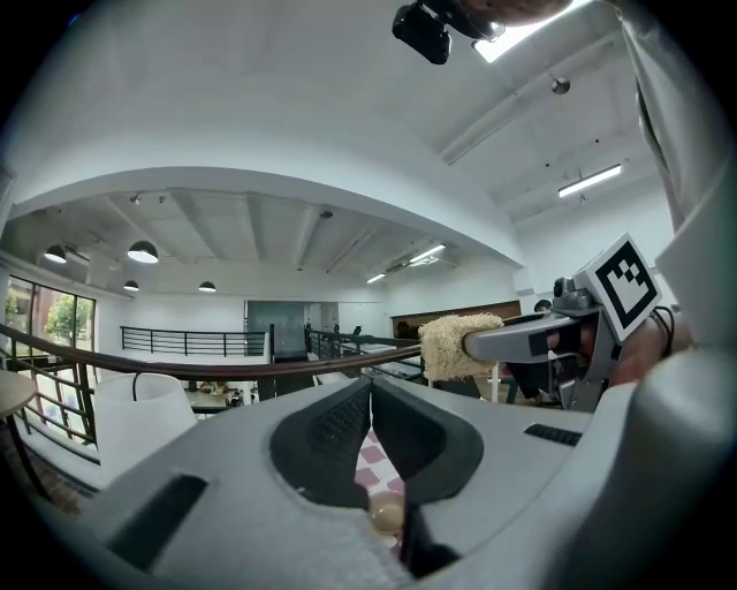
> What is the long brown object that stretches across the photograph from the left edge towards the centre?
A handrail
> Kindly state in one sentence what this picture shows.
The picture shows two grippers beside a brown handrail in a spacious white interior, one of them holding a shaggy, straw-coloured pad against the rail.
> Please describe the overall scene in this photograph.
The photograph is a wide-angle view from a gripper, whose dark-padded jaws occupy the foreground, inside a bright room with white walls and a high white ceiling. To the right, a second gripper bearing a black-and-white square marker holds a rough, straw-coloured object against a brown handrail. Beyond the railing are hanging dome lamps, another dark railing and tall windows on the left with greenery outside.
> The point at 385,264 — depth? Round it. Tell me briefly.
About 6.4 metres.
